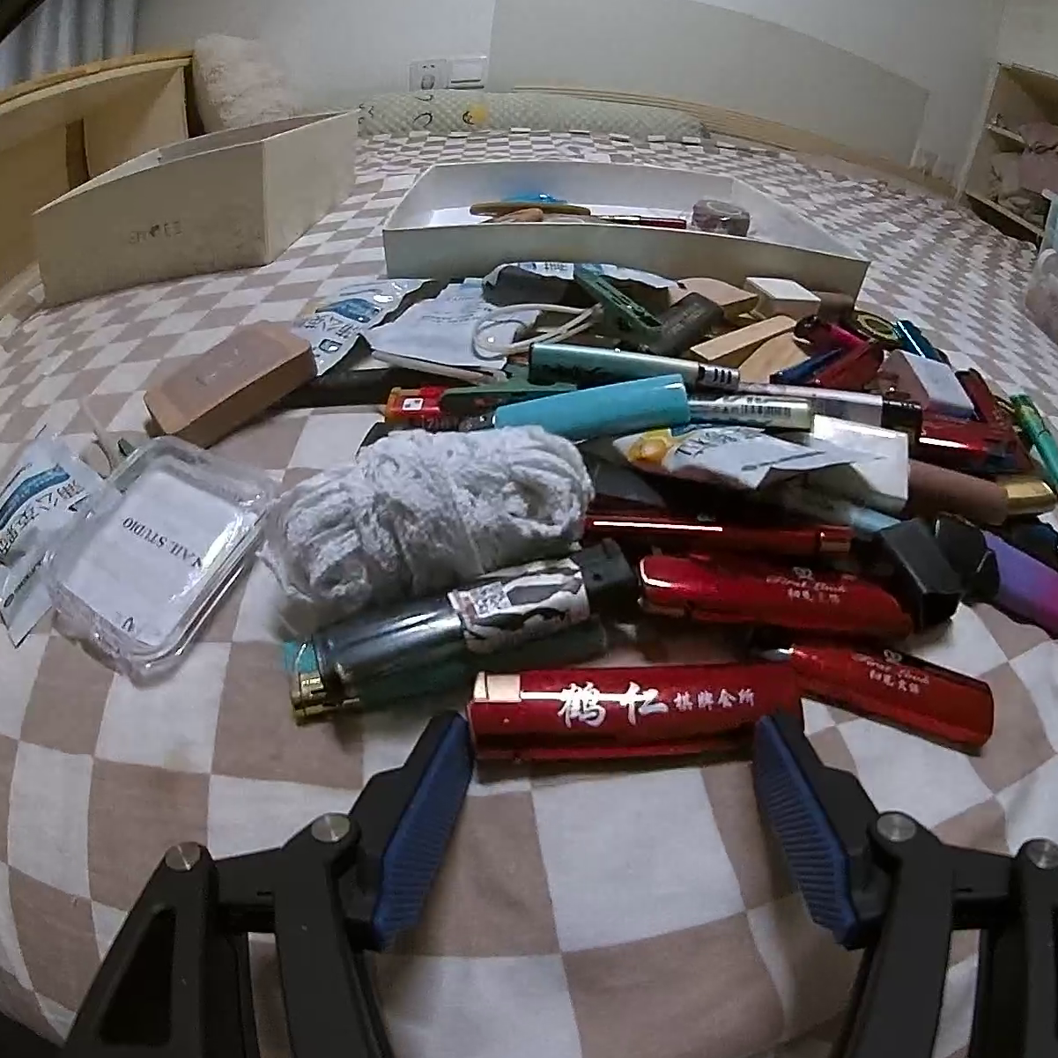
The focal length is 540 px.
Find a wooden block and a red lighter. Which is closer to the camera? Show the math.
Wooden block: pixel (733, 299), depth ~ 26.5 cm
Red lighter: pixel (571, 712), depth ~ 11.4 cm
Compare the depths: 11.4 < 26.5
Closer to the camera: red lighter
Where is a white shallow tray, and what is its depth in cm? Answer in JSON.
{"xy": [434, 235], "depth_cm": 24.1}
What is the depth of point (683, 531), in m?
0.147
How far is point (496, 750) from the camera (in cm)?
11.3
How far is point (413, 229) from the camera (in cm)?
23.6
